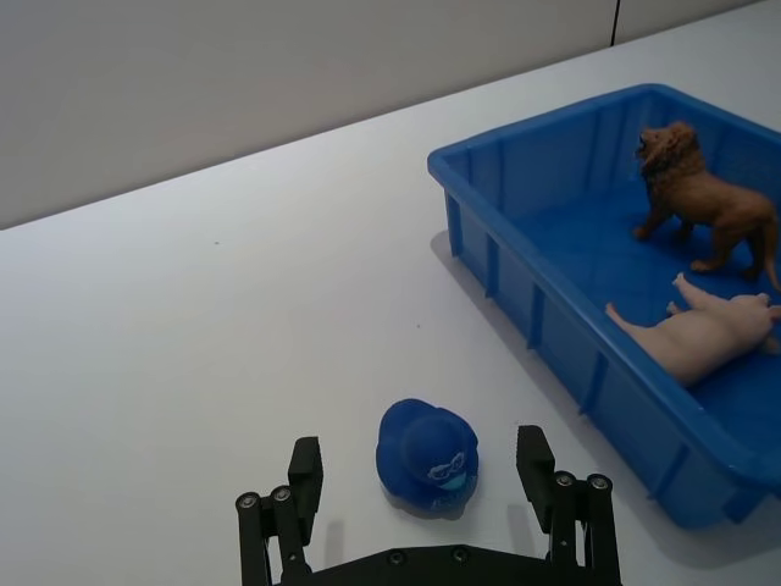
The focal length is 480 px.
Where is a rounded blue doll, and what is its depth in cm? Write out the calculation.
Location: (426, 453)
Opposite edges: (419, 510), (435, 407)
Size in the image = √((435 − 419)² + (510 − 407)²) = 104 px
True size ≈ 4.4 cm
Distance from the camera = focal length × true size / size in the image = 480 × 4.4 / 104 = 20.3 cm
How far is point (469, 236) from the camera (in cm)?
29.9
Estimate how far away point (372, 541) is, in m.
0.209
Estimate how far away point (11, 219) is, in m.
0.450
